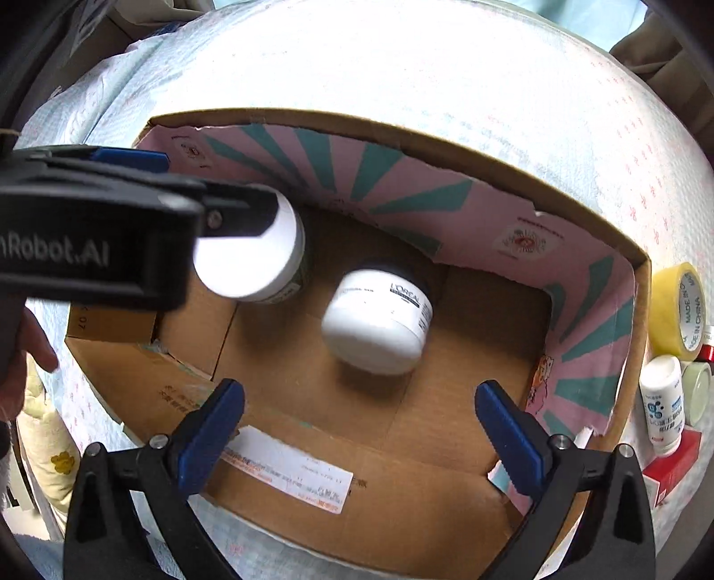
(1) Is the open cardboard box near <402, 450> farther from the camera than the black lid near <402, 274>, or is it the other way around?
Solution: Of the open cardboard box near <402, 450> and the black lid near <402, 274>, the more distant from the viewpoint is the open cardboard box.
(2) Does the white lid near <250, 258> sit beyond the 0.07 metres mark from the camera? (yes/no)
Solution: Yes.
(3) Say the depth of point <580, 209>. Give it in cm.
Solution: From the lens, point <580, 209> is about 7.9 centimetres away.
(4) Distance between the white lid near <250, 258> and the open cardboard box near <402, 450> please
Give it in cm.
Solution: The white lid near <250, 258> and the open cardboard box near <402, 450> are 15.7 centimetres apart.
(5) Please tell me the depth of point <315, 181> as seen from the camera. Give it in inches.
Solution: From the lens, point <315, 181> is about 5.9 inches away.
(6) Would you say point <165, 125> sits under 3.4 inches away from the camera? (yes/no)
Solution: No.
